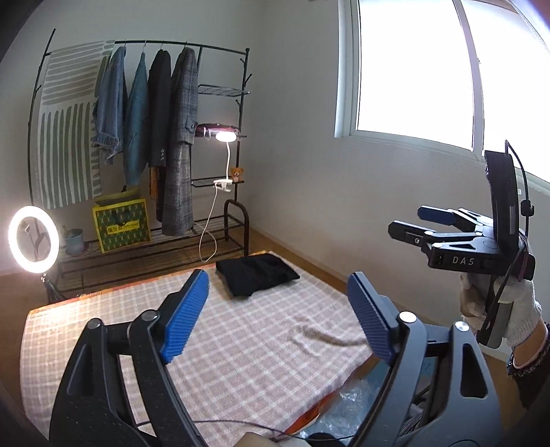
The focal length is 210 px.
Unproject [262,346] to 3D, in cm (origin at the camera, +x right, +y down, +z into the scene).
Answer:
(-3.4, 34.3, 49.4)

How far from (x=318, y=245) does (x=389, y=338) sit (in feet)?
5.064

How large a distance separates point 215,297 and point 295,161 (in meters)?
1.257

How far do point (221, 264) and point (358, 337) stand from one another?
1.842ft

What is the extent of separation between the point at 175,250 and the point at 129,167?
2.955 ft

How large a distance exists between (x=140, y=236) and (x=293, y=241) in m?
1.198

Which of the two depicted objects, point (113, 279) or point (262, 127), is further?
point (262, 127)

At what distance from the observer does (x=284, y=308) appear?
652 millimetres

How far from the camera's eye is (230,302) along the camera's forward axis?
655mm

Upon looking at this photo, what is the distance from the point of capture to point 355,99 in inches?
46.04

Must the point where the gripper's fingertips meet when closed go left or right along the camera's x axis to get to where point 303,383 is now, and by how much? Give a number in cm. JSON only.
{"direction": "right", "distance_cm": 6.8}

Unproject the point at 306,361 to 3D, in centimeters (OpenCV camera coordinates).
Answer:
(8.2, 36.5, 45.0)

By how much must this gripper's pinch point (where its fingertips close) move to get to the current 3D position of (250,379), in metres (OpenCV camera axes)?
(-0.058, 0.343, 0.260)

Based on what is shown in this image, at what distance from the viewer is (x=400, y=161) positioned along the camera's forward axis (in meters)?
0.988

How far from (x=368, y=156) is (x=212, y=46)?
51.35 inches

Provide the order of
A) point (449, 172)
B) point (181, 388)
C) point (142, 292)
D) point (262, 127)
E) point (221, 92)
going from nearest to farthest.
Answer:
point (181, 388)
point (142, 292)
point (449, 172)
point (221, 92)
point (262, 127)

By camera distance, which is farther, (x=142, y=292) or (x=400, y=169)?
(x=400, y=169)

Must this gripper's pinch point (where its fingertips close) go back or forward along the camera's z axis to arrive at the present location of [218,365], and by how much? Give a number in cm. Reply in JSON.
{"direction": "forward", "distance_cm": 28.8}

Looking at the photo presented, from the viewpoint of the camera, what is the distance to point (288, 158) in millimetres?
1680

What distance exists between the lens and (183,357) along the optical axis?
0.418m

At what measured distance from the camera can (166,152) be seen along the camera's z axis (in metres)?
0.915

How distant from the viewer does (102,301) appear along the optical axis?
1.726 ft

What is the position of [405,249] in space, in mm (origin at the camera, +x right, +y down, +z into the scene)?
(745, 173, 1039)

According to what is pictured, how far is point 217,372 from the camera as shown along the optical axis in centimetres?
39.5

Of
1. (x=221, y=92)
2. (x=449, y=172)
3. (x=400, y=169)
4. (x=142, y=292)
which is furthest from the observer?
(x=221, y=92)

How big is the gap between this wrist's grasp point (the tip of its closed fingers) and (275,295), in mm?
629
